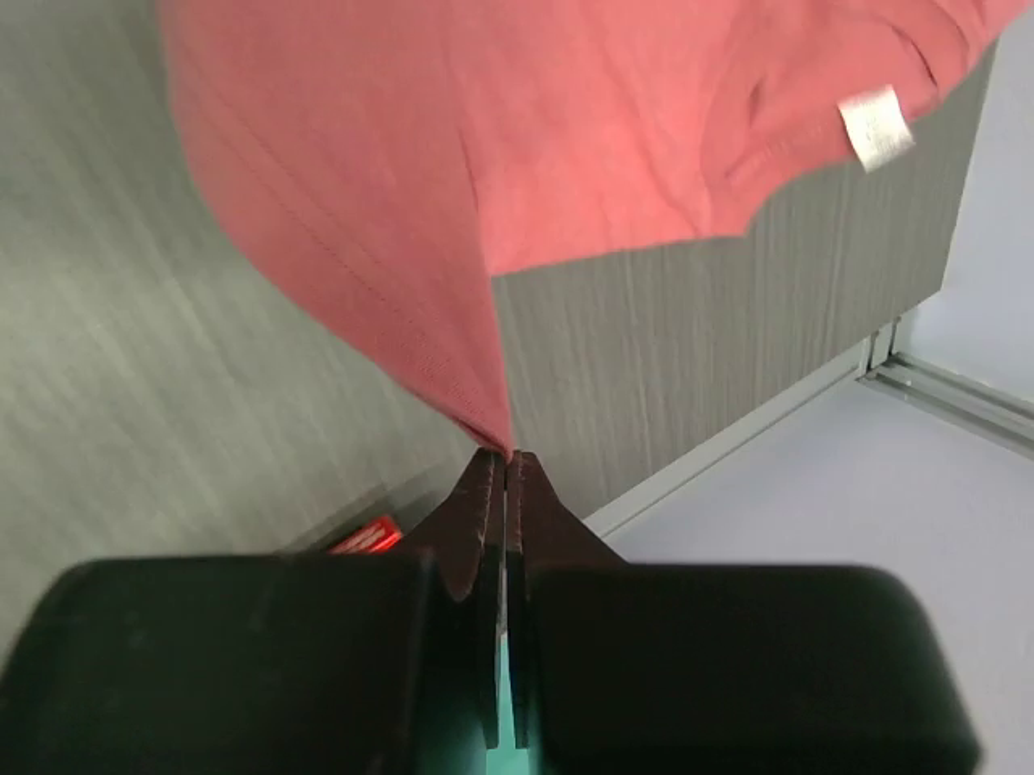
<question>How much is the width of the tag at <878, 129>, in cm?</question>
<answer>2.7 cm</answer>
